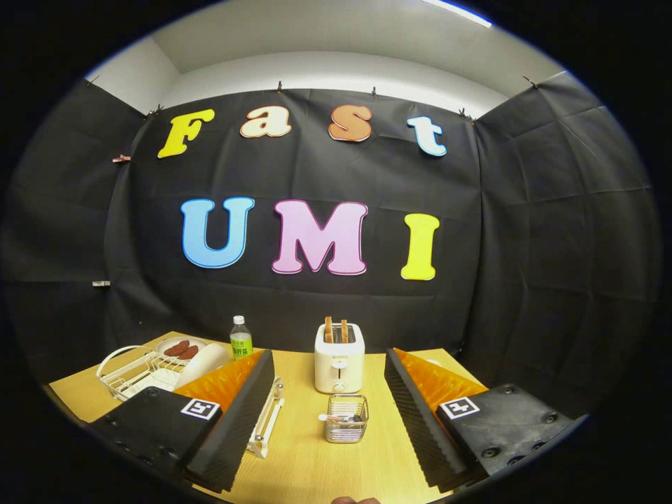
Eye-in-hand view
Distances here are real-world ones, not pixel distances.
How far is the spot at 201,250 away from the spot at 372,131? 903 mm
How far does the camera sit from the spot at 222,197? 792 mm
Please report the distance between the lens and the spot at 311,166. 830 mm
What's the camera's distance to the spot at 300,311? 808 mm
